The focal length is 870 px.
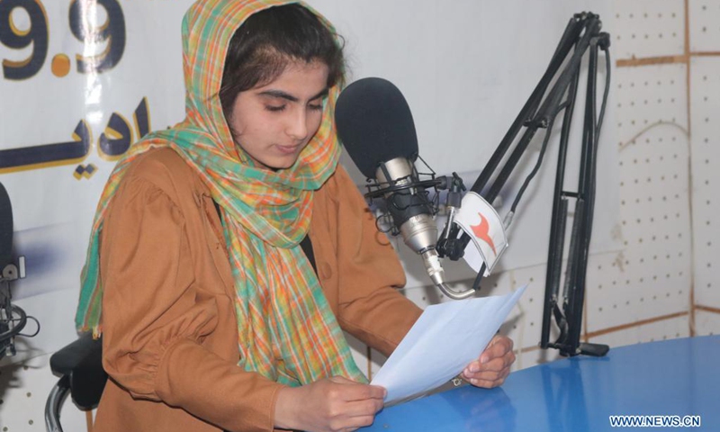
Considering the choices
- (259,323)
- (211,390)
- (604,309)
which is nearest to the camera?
(211,390)

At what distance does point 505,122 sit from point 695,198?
0.83 meters

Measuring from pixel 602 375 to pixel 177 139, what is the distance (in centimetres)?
79

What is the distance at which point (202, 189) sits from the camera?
145 cm

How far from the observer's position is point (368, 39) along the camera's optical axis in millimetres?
2152

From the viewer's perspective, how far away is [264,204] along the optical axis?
152 cm

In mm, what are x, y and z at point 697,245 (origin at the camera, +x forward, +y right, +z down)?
(2855, 1103, 95)

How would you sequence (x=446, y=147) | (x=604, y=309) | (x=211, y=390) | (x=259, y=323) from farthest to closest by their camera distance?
(x=604, y=309) > (x=446, y=147) > (x=259, y=323) > (x=211, y=390)

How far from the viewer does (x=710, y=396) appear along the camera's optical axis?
48.3 inches

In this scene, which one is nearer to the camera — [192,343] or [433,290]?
[192,343]

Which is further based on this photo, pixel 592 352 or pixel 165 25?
pixel 165 25

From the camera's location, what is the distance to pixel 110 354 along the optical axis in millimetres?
1288

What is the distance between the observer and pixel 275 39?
1417 millimetres

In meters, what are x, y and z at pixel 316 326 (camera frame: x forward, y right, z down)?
(1.56, -0.08, 0.20)

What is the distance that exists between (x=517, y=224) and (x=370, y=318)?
1.00 metres

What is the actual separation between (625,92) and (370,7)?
3.03 feet

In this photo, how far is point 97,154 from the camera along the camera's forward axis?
1.85 m

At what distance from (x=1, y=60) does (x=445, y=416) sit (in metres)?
1.12

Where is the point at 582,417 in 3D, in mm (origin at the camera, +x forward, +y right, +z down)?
(1166, 297, 268)

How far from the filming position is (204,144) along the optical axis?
1457 mm

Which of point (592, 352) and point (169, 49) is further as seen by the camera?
point (169, 49)

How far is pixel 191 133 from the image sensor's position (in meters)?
1.47

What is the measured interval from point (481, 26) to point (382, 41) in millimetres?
331
